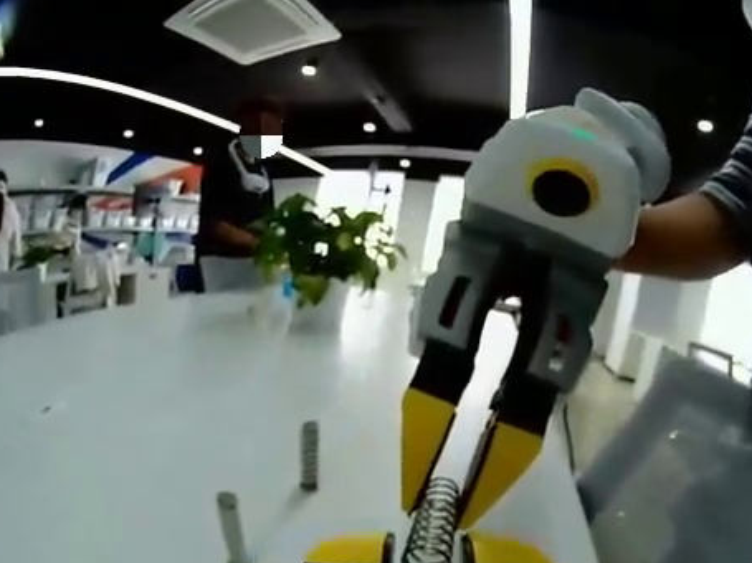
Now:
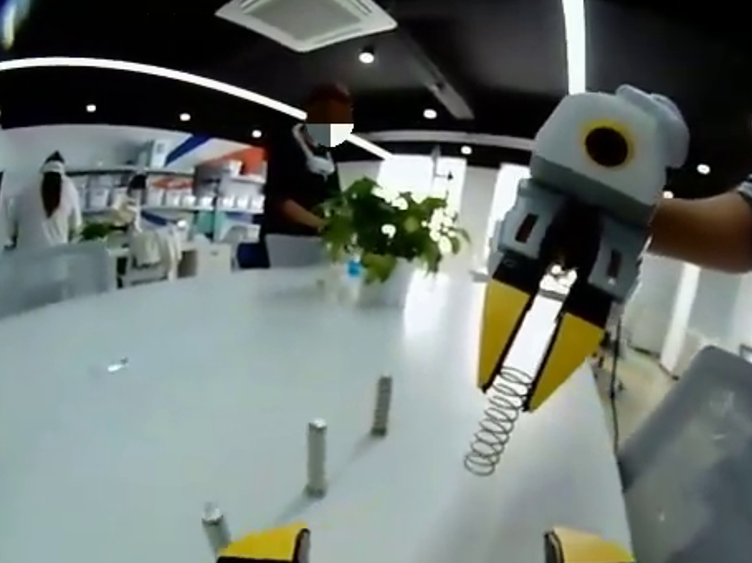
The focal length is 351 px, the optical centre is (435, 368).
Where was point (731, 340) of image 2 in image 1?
[678, 338]
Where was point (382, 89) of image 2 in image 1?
[323, 103]
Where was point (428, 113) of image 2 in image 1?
[368, 126]
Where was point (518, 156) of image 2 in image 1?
[457, 167]
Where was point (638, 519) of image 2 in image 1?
[609, 552]
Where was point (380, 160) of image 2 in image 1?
[319, 176]
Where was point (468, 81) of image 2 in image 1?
[409, 94]
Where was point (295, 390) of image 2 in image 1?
[219, 436]
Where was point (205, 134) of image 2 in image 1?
[148, 152]
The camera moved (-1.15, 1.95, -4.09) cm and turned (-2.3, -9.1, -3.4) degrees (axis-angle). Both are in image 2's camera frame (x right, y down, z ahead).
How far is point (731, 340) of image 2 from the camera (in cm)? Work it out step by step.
Same point in image 1: (678, 338)
Lens distortion: too large to triangulate
Depth: about 314.1 cm
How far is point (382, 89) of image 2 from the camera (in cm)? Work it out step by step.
Same point in image 1: (323, 103)
Lens distortion: too large to triangulate
Depth: about 334.5 cm
